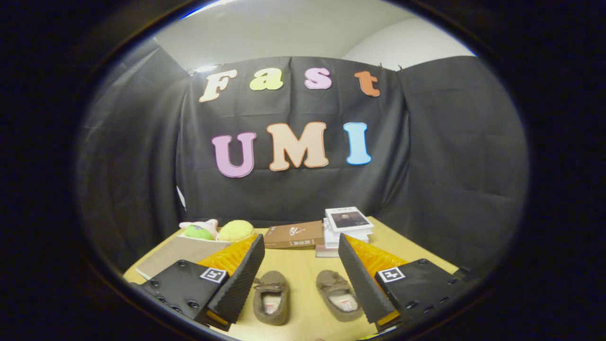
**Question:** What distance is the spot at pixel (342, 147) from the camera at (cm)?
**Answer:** 100.0

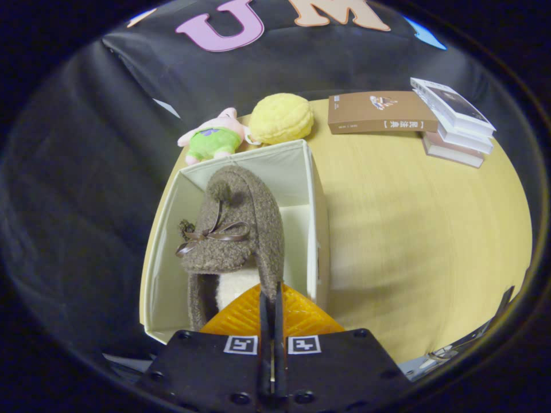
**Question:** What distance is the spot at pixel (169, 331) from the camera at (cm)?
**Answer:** 16.2

